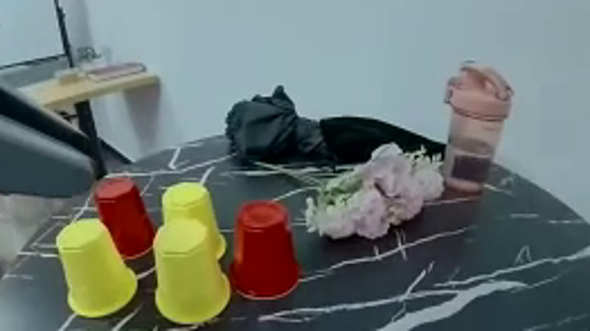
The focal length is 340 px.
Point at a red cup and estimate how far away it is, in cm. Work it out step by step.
Location: (264, 262)
Endpoints: (235, 249), (293, 249)
Apparent span = 293 - 235 = 58 px
Physical span ≈ 5.5 cm
Depth = focal length × physical span / apparent span = 340 × 5.5 / 58 = 32.2 cm
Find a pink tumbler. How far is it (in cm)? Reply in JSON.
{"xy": [480, 97], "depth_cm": 41.2}
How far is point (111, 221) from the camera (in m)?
0.368
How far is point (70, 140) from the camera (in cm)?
20.8
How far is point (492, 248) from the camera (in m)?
0.357
